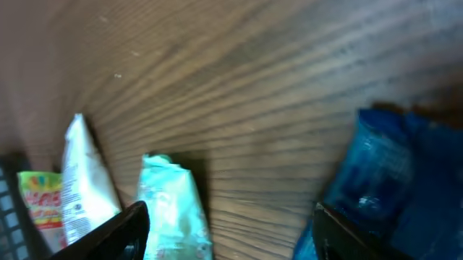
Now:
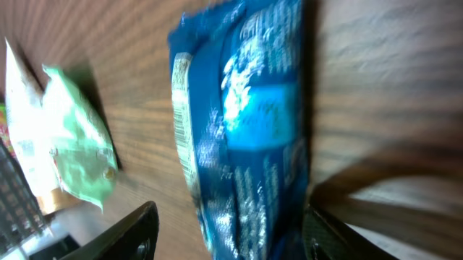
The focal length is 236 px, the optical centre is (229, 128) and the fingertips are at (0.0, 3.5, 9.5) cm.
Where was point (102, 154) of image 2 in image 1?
[200, 250]
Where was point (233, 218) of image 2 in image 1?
out of view
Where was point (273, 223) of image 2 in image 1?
out of view
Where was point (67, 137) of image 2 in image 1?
[175, 235]
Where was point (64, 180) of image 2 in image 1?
out of view
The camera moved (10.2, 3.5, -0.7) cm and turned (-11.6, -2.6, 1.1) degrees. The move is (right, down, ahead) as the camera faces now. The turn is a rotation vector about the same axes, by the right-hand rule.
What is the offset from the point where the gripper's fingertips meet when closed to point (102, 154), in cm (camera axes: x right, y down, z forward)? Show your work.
Match in image 1: (200, 250)
Lens distortion: small
Without the rotation = (200, 250) rotated by (11.6, 2.6, -1.1) degrees = (214, 195)
Parallax in x = 214 - 102 = 112 px
Pixels from centre = 214 - 229 = -15 px
Depth = (focal length · move right - pixels from centre · move ahead) / parallax = (236 · 10.2 - (-15) · (-0.7)) / 112 = (2407.2 - 10.5) / 112 = 2396.7 / 112 = 21.4 cm
Right of the camera = (x - centre x) · depth / focal length = (102 - 229) · 21.4 / 236 = -11.5 cm
Down from the camera = (y - centre y) · depth / focal length = (154 - 128) · 21.4 / 236 = 2.4 cm
From the fingertips = (right, down, depth) - fingertips = (-11.5, 2.4, 21.4) - (0.0, 3.5, 9.5) = (-11.5, -1.1, 11.9) cm
Between the fingers? no
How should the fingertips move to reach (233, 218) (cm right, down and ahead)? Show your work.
Match in image 1: out of view, so can't triangulate
Depth by eye ≈ 7.9 cm
Right of the camera = (x - centre x) · depth / focal length = (233 - 229) · 7.9 / 236 = 0.1 cm
Down from the camera = (y - centre y) · depth / focal length = (218 - 128) · 7.9 / 236 = 3.0 cm
From the fingertips = (right, down, depth) - fingertips = (0.1, 3.0, 7.9) - (0.0, 3.5, 9.5) = (0.1, -0.5, -1.6) cm
Between the fingers? maybe
